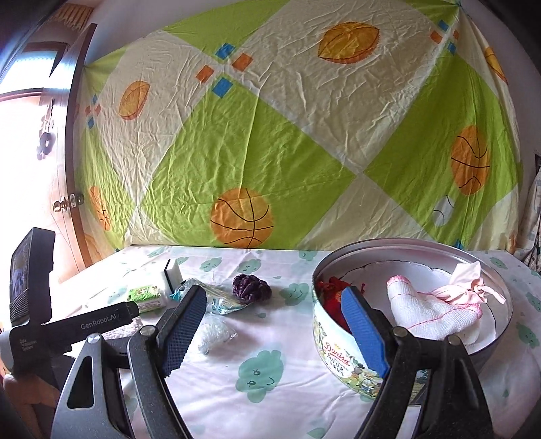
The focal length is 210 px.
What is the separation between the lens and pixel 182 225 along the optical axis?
489 mm

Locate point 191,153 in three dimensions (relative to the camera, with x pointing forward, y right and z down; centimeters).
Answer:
(41.3, -18.1, -17.5)

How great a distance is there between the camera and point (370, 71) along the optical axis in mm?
279

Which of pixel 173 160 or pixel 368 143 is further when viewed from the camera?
pixel 173 160

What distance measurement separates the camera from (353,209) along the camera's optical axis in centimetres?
40.4

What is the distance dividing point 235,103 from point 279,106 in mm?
92

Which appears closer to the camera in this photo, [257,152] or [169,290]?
[169,290]

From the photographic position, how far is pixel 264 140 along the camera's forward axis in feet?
1.225

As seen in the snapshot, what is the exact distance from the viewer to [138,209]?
0.504 meters

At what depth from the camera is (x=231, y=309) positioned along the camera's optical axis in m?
0.259

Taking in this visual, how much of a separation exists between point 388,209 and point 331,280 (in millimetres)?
231

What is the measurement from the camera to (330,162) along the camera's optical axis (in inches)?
14.37

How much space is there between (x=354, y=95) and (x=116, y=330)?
1.755ft

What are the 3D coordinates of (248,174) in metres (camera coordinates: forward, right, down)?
(0.402, -0.050, -0.117)

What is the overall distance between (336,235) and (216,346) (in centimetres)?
33.1

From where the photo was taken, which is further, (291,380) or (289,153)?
(289,153)

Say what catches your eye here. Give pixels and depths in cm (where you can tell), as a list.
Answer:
- scrunchie (252, 287): 28.3 cm
- round cookie tin (338, 341): 14.9 cm
- pink cloth (463, 287)
- white cloth (429, 311): 16.2 cm

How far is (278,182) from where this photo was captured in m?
0.397
